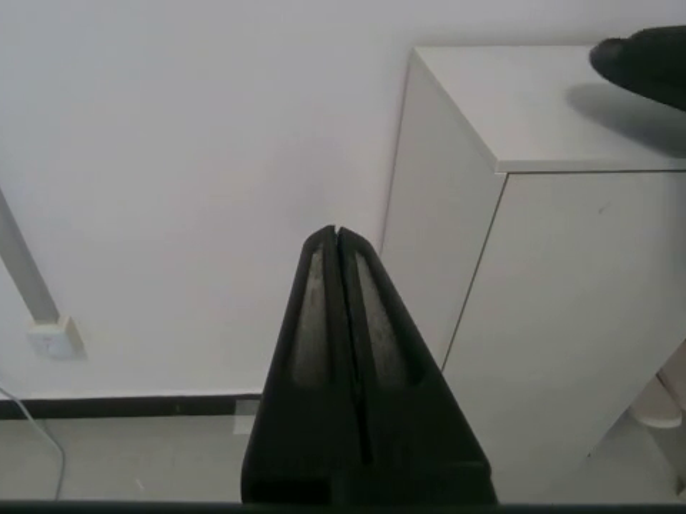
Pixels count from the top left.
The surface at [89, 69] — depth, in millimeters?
approximately 494 mm
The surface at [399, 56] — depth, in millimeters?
approximately 531 mm
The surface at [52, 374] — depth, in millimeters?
approximately 825 mm
